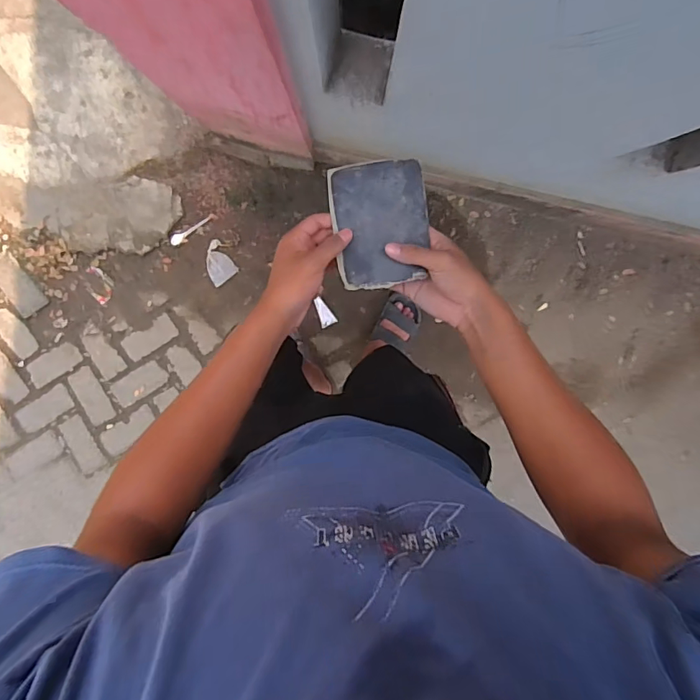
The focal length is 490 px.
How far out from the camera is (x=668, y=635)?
0.237 m

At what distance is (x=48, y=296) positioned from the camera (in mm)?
1530

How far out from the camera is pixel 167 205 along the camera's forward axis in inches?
56.70

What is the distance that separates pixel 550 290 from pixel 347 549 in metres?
1.418

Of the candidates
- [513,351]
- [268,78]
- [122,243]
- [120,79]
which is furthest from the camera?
[122,243]

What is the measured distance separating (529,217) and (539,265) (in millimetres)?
147

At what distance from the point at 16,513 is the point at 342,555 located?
5.867ft

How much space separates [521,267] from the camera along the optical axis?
1.502 m

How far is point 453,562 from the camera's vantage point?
0.269 metres

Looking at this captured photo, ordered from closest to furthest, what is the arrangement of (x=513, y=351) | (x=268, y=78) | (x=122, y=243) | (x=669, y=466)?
(x=513, y=351), (x=268, y=78), (x=122, y=243), (x=669, y=466)

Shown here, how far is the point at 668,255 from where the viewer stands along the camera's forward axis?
1496 mm

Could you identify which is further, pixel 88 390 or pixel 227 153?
pixel 88 390

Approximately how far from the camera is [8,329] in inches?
60.97

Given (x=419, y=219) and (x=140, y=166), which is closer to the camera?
(x=419, y=219)

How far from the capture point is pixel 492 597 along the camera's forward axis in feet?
0.802

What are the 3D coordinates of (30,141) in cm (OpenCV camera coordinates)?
(-96.2, -62.9, 137.8)

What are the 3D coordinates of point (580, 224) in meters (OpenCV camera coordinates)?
(0.682, -0.379, 1.468)

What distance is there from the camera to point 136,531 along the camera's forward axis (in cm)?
43.1

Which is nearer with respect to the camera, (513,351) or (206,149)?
(513,351)

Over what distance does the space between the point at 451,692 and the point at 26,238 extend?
1.723 m

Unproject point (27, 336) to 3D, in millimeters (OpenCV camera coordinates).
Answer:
(-1062, -47, 1558)

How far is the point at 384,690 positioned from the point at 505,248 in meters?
1.432

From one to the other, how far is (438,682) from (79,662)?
158 millimetres
